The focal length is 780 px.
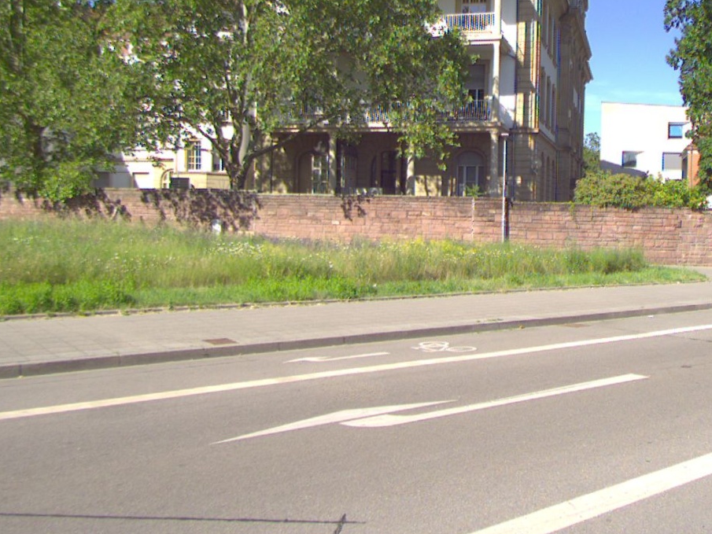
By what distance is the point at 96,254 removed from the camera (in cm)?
1404

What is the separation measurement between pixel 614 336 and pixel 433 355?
3347 mm

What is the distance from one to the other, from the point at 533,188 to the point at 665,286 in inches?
923

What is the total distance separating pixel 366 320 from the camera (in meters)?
11.7

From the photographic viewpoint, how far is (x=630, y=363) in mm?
8843

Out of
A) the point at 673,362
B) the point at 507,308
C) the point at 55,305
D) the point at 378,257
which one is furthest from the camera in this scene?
the point at 378,257

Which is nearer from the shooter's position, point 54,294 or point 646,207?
point 54,294

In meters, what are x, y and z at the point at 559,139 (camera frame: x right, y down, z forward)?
(13.84, -8.27, 51.47)

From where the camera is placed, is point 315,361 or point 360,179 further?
point 360,179

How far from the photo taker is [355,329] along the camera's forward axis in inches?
435

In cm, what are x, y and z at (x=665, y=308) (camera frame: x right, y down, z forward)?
(618, 80, 1510)

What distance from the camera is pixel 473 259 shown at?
18.6 m

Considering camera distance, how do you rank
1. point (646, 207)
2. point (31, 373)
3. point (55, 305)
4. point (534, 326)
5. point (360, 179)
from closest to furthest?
point (31, 373), point (55, 305), point (534, 326), point (646, 207), point (360, 179)

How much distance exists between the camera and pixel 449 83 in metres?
30.3

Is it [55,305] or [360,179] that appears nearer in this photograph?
[55,305]

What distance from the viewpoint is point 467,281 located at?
54.6 ft

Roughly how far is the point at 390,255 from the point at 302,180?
29.1 m

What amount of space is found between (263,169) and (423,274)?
1203 inches

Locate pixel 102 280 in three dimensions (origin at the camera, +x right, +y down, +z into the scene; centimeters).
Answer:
(-388, 19, 1251)

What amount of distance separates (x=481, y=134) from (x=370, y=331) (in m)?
32.8

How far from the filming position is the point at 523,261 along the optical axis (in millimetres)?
19651

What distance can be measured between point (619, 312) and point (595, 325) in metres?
1.99

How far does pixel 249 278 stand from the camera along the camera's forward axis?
1450 centimetres
